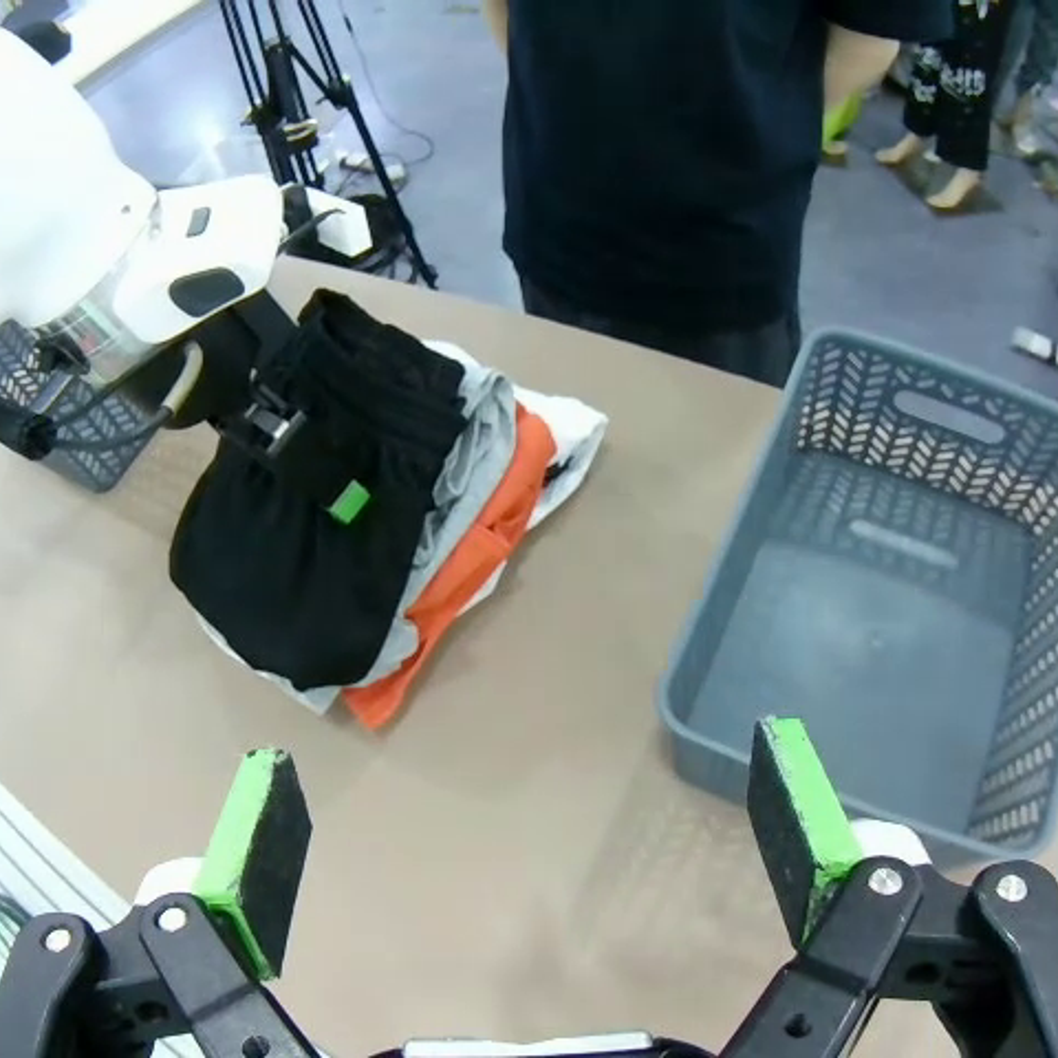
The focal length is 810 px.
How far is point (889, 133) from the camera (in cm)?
232.4
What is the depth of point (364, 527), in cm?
44.9
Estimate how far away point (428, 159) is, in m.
2.37
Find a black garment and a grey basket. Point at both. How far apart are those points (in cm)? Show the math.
Black garment: at (300, 585), depth ~ 44.8 cm
Grey basket: at (907, 574), depth ~ 55.0 cm
Gap in the image plane ~ 40.2 cm
Depth gap = 55.0 - 44.8 = 10.2 cm
Straight-line distance = sqrt(gap in the image plane**2 + depth gap**2) = sqrt(40.2**2 + 10.2**2) = 41.5 cm
